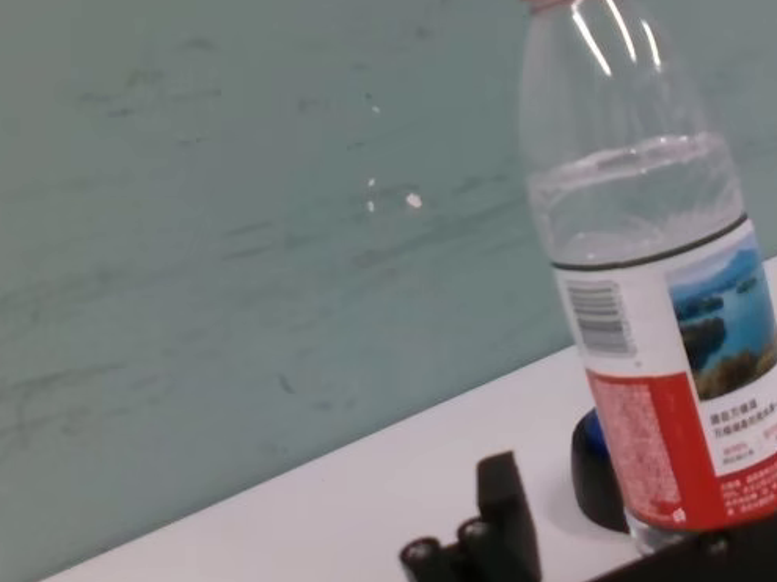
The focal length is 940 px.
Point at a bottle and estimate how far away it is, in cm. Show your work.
Position in the image: (634, 189)
Opposite edges: (545, 250), (740, 189)
Span in pixels = √((740 - 545)² + (250 - 189)²) = 204 px
Real span ≈ 6.2 cm
Depth = focal length · real span / span in pixels = 940 · 6.2 / 204 = 28.6 cm
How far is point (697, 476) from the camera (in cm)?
29.0
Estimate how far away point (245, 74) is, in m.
0.519
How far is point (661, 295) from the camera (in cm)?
27.7
